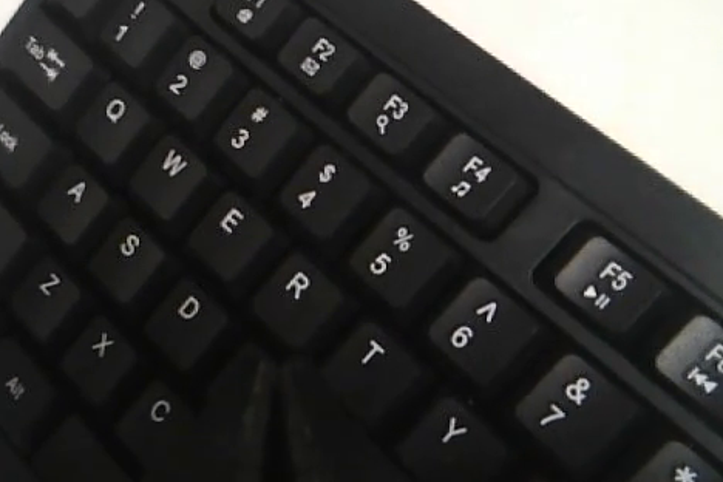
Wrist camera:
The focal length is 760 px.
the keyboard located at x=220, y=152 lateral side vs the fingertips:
Left.
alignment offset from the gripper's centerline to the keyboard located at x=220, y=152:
Left: 0.4 inches, up: 1.4 inches.
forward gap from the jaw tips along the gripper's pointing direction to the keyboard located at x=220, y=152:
2.1 inches.
